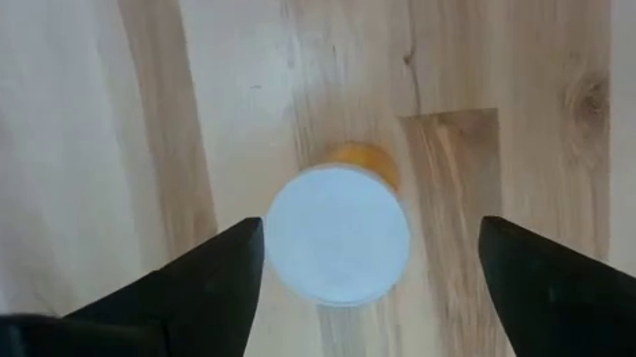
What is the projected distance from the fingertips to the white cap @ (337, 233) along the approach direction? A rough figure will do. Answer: Something like 0.02 metres.
